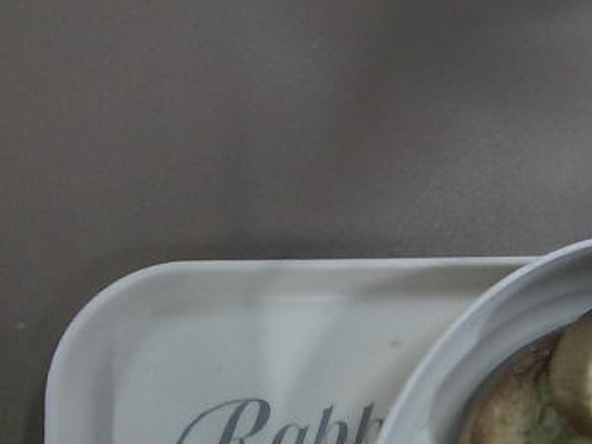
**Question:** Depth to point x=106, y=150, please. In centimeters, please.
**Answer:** 22.9 cm

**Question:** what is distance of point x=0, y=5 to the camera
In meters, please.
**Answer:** 0.237 m

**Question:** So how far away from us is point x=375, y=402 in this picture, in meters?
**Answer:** 0.219 m

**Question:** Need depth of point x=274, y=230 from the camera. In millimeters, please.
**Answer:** 231 mm

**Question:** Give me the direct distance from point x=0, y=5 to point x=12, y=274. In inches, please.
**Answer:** 3.2 in

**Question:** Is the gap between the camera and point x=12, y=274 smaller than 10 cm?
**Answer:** no

